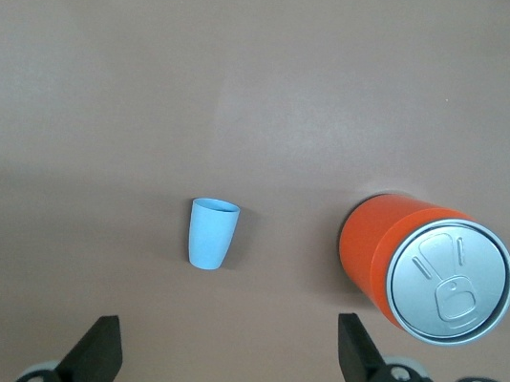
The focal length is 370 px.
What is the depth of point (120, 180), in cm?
63.6
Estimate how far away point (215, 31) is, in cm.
61.7
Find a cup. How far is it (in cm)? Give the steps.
Location: (215, 217)
Opposite edges: (204, 268), (217, 200)
Span in the image = √((217 - 204)² + (268 - 200)²) = 69 px
Real span ≈ 11.7 cm
Distance = focal length × real span / span in the image = 370 × 11.7 / 69 = 62.7 cm
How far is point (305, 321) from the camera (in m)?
0.665
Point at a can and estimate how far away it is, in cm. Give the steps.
Location: (434, 269)
Opposite edges: (390, 320), (461, 212)
Span in the image = √((461 - 390)² + (320 - 212)²) = 129 px
Real span ≈ 16.6 cm
Distance = focal length × real span / span in the image = 370 × 16.6 / 129 = 47.6 cm
